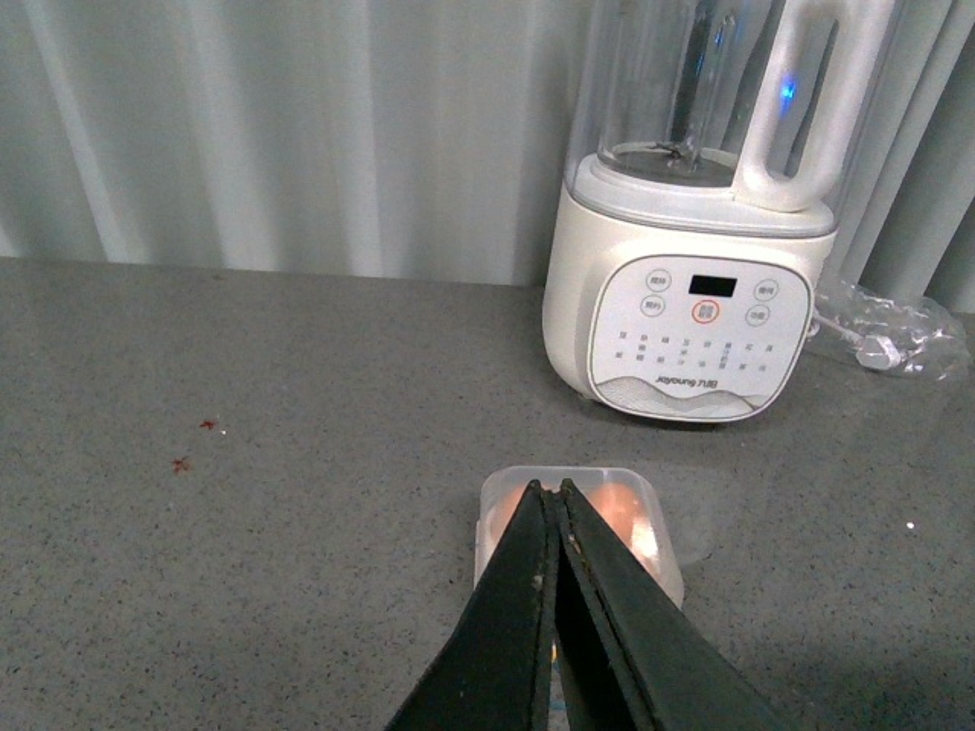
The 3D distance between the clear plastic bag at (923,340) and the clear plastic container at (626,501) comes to 43.1cm.
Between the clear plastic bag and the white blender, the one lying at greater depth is the clear plastic bag.
